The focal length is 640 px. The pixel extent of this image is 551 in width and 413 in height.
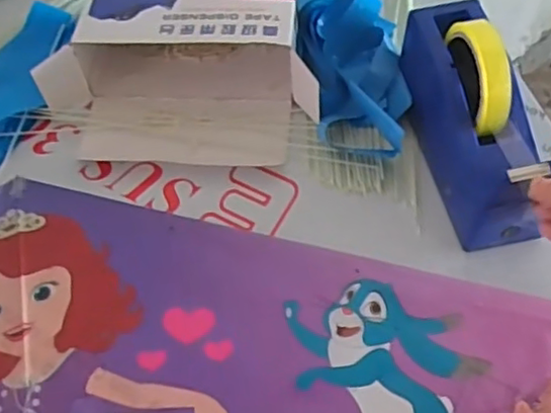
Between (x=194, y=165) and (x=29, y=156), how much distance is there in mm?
166

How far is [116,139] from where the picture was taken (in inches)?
24.71

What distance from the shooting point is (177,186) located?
0.599 meters

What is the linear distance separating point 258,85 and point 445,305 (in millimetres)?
287

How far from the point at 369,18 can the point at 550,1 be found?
58.4 centimetres

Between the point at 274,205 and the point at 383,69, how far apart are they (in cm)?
17.2

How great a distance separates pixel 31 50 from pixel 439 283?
485mm

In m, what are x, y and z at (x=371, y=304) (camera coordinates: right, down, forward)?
(0.078, 0.079, 0.518)

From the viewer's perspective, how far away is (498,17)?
1037mm

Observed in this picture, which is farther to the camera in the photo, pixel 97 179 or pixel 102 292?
pixel 97 179

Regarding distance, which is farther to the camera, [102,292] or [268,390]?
[102,292]

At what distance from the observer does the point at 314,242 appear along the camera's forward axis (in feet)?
1.826

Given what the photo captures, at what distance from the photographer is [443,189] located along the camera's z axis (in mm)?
558

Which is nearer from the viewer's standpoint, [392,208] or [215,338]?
[215,338]

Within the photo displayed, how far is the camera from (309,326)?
0.513 m

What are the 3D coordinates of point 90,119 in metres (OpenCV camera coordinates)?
(-0.188, -0.088, 0.644)

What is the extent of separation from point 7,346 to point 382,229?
12.91 inches

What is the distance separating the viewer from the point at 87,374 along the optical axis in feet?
1.656

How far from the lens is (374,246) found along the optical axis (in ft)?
1.802

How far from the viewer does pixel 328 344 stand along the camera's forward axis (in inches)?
19.88

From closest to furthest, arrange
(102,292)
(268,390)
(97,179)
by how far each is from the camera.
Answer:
(268,390) → (102,292) → (97,179)

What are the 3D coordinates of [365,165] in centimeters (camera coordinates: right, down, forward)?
(8.3, -3.8, 58.6)

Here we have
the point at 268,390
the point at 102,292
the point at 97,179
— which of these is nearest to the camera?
the point at 268,390
